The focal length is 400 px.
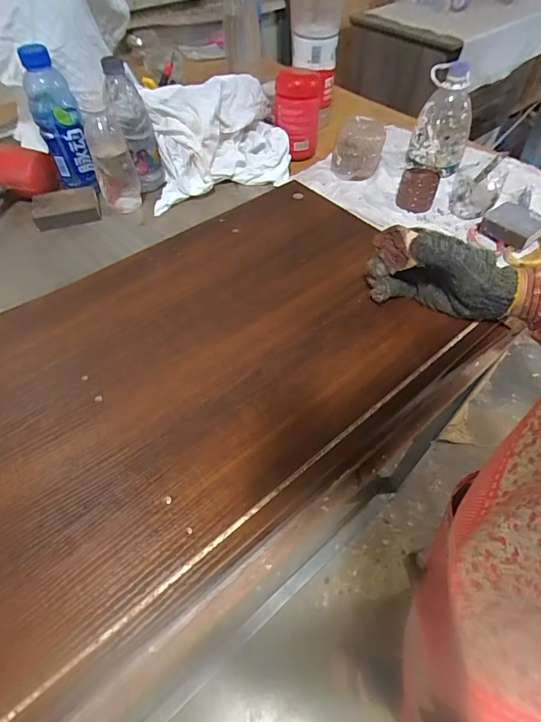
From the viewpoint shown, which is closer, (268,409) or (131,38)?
(268,409)

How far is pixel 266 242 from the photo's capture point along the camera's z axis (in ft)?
1.744

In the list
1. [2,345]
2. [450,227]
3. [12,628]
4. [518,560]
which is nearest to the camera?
[518,560]

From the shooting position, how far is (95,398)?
39.2 centimetres

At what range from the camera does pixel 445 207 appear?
71.3 centimetres

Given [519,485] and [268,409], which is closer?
[519,485]

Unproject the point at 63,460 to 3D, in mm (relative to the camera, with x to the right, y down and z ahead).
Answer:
(-183, 88, 353)

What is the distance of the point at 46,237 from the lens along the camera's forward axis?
2.157 ft

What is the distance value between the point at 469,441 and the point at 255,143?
3.628 ft

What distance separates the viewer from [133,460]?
1.154 feet

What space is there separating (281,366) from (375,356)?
98mm

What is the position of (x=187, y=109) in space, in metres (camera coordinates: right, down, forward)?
(-0.144, -0.438, 0.694)

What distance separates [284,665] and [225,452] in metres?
0.879

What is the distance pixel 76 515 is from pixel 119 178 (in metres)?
0.550

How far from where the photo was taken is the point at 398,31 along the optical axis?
3.415ft

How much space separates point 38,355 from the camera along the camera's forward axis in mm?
420

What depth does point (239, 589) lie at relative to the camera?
0.362 meters

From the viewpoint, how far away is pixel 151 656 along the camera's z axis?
31.9cm

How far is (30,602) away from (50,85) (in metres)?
0.725

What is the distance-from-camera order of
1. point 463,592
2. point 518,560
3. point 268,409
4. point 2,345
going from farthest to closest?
point 2,345 > point 268,409 > point 463,592 > point 518,560

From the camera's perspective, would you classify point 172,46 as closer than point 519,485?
No

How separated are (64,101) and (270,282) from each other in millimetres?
498

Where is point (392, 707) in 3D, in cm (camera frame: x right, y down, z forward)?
(27.4, 77.6, 89.5)
